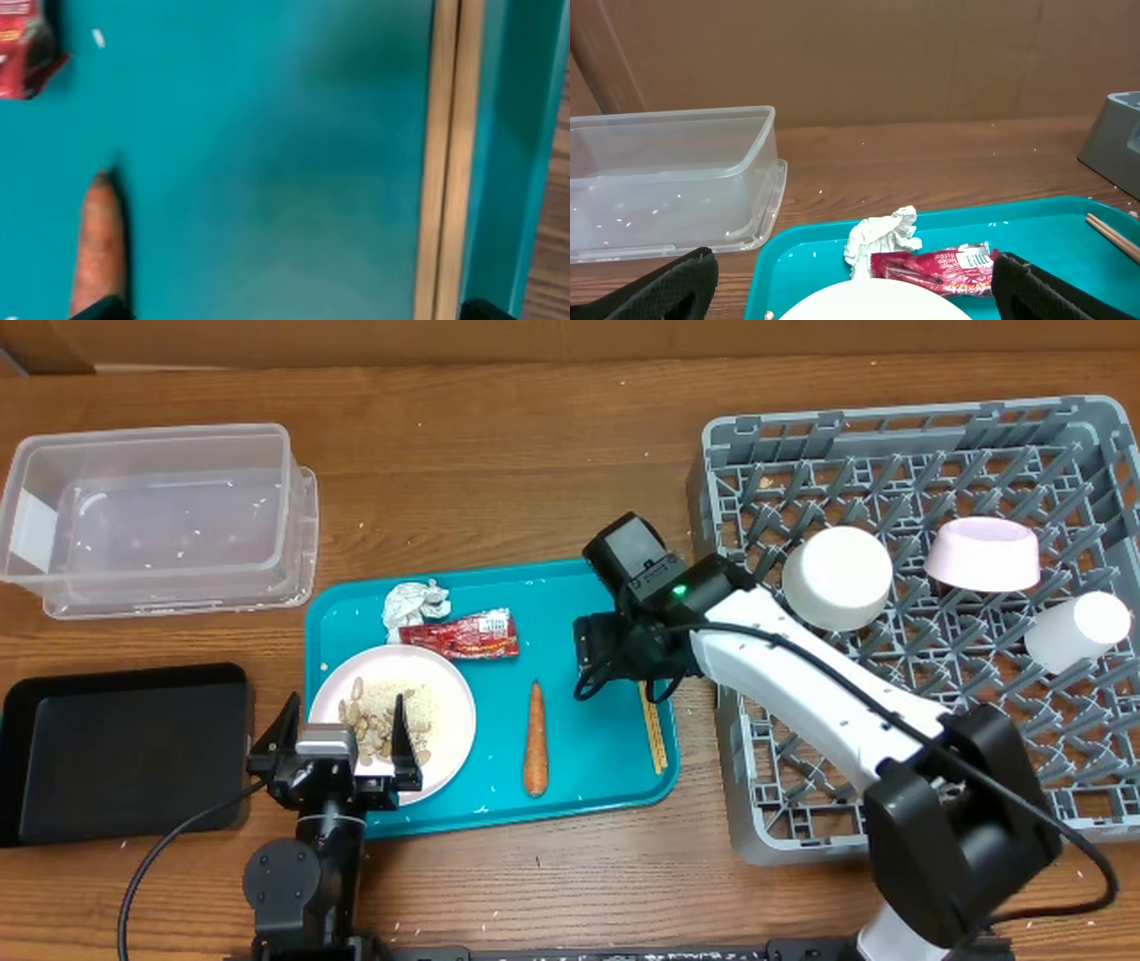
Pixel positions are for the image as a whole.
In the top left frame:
Quick one: depth of the chopsticks at 449,158? -> 14.8cm.
Estimate the real-world distance between the spot at pixel 118,141 and the chopsticks at 449,158. -> 12.3cm.
Distance of the carrot at 98,248 from the lens? -> 17.1cm.
